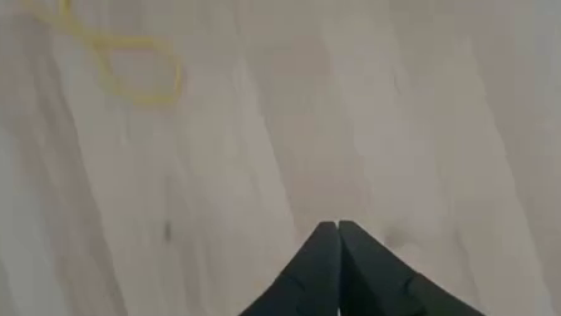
- point (171,241) distance from lens: 20.5 cm
- point (112,80) depth from viewpoint: 21.1 cm
- 3D dist point (358,290) to point (126,123): 16.8 cm
- depth order point (358,290) vs point (20,67) - farther: point (20,67)
- point (113,301) z distance from camera: 19.6 cm
- distance from camera to point (35,193): 19.7 cm
